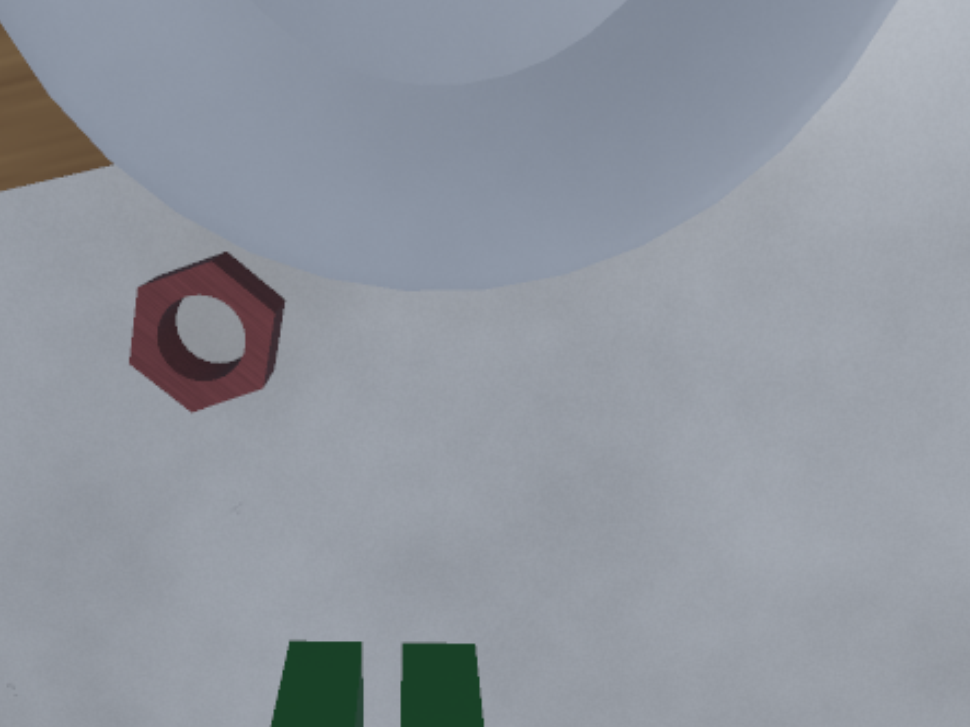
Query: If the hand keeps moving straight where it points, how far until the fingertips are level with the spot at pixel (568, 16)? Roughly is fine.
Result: 0.07 metres.
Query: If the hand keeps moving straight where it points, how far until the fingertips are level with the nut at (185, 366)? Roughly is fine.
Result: 0.06 metres.
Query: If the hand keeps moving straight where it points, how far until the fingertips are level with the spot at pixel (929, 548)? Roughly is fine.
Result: 0.07 metres.
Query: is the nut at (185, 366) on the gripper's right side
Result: No.
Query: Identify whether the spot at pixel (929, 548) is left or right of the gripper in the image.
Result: Right.
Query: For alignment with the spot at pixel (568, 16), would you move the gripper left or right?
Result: Right.
